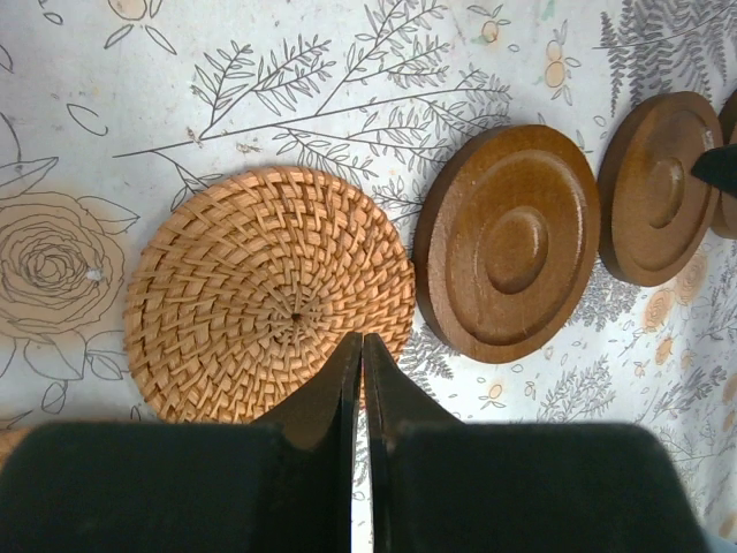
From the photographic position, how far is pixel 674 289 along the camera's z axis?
302 mm

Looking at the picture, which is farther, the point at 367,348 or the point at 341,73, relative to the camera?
the point at 341,73

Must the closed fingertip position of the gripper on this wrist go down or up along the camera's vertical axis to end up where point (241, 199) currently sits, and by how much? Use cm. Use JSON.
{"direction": "up", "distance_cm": 4.5}

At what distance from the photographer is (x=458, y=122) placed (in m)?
0.182

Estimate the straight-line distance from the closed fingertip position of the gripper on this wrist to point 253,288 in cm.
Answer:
4.0

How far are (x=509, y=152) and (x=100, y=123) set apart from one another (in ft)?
0.483

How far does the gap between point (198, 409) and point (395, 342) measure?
0.259 feet

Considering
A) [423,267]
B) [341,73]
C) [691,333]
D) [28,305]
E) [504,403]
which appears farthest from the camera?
[691,333]

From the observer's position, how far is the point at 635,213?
245 mm

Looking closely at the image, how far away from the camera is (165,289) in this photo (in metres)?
0.137

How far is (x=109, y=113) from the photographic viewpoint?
12.4 centimetres

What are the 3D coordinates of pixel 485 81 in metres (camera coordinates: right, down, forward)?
(0.047, -0.083, 0.184)

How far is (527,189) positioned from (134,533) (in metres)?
0.199

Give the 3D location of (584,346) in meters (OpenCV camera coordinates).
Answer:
(0.126, 0.038, 0.265)

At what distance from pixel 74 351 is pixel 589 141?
0.779 ft

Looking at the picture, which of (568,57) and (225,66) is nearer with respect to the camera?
(225,66)

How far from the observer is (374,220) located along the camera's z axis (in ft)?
0.552

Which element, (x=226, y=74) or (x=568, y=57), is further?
(x=568, y=57)

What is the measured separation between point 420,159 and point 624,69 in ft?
0.435

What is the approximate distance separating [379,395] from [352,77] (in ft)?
0.379

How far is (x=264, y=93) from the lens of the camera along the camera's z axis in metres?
0.143

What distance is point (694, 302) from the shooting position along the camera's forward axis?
0.321 meters

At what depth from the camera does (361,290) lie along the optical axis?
0.172 meters

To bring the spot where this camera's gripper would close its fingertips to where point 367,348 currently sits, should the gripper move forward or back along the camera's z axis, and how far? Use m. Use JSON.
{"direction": "back", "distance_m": 0.023}

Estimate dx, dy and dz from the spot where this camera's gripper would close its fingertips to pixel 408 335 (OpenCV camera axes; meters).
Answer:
(0.019, 0.004, 0.041)

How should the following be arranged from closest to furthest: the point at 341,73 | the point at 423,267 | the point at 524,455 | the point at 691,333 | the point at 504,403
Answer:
the point at 524,455
the point at 341,73
the point at 423,267
the point at 504,403
the point at 691,333

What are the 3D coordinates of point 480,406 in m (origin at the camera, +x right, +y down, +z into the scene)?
(0.056, 0.064, 0.231)
